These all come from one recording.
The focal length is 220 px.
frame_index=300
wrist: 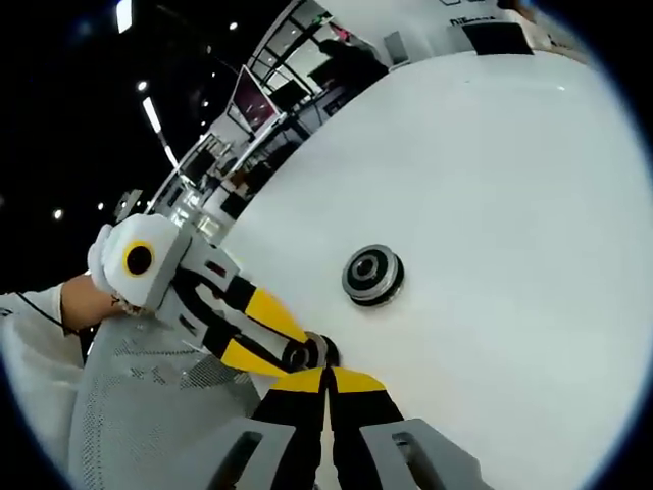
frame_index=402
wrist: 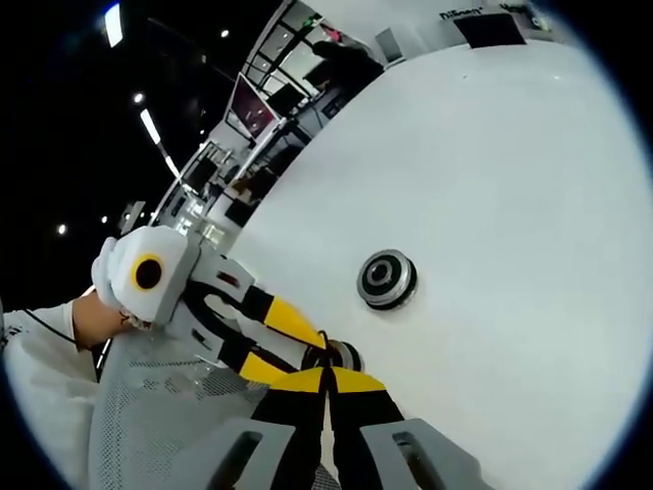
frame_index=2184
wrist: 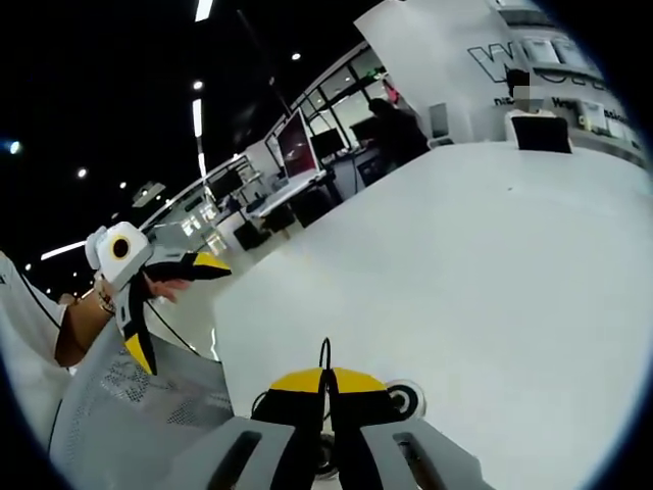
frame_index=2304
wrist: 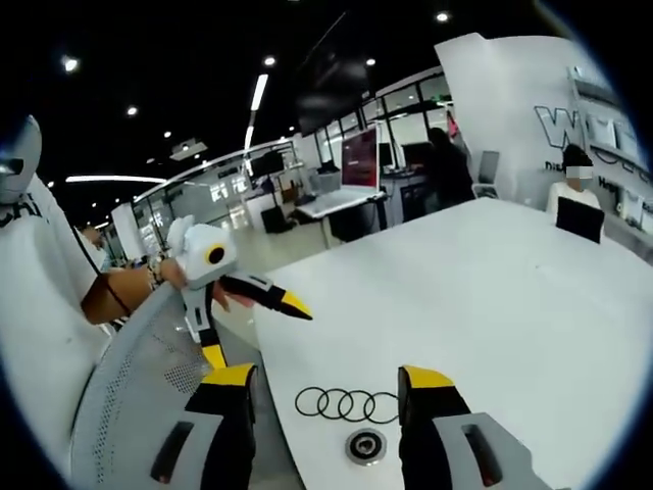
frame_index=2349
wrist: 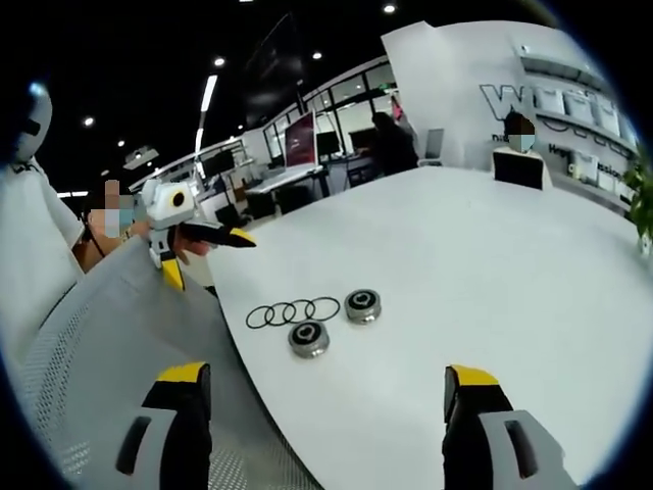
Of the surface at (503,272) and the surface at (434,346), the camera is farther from the surface at (503,272).
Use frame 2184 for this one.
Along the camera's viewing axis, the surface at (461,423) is 100 mm out.
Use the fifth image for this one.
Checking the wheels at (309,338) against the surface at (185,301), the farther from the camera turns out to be the surface at (185,301).
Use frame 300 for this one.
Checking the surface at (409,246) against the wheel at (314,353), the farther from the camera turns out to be the surface at (409,246).
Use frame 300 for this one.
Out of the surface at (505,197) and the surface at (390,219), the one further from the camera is the surface at (390,219).
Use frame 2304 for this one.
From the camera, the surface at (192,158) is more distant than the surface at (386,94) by 1264 mm.
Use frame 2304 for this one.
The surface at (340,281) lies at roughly 480 mm from the camera.
